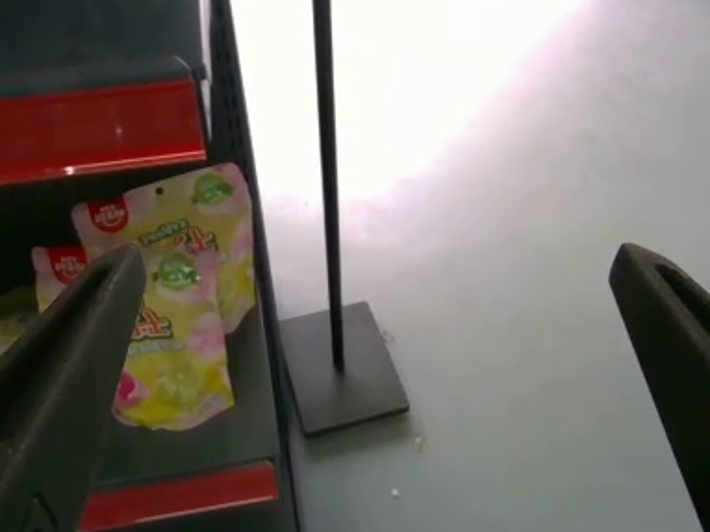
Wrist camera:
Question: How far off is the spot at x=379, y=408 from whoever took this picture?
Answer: I'd say 115.8 centimeters.

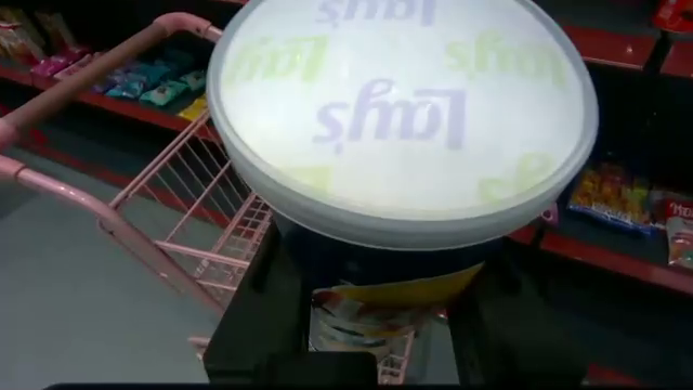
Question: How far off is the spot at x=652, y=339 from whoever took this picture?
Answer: I'd say 100.4 centimeters.

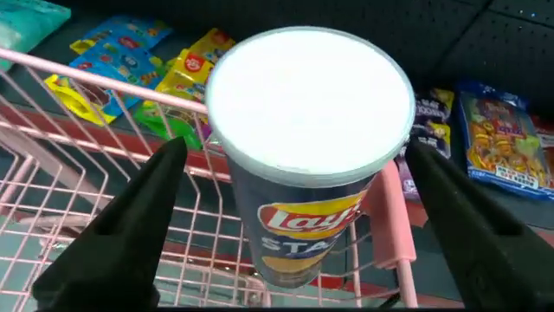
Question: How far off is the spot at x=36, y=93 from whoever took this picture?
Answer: I'd say 39.9 centimeters.

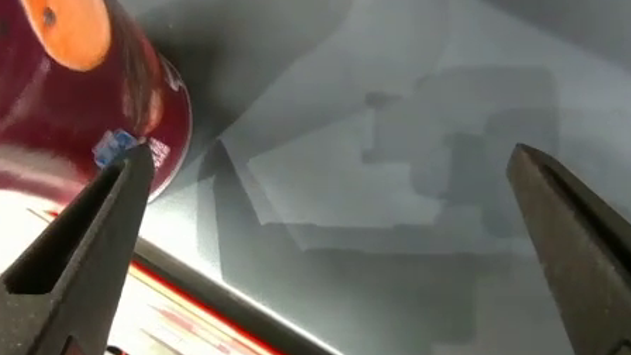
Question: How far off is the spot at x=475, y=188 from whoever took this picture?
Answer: I'd say 16.1 centimeters.

